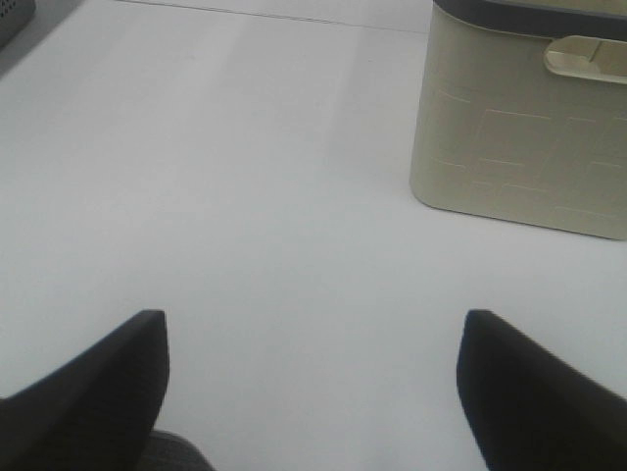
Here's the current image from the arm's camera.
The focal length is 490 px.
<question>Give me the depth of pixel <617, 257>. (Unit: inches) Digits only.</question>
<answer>17.7</answer>
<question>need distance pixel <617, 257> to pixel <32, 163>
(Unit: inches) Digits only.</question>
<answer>22.5</answer>
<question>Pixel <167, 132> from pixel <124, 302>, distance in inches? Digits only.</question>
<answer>8.3</answer>
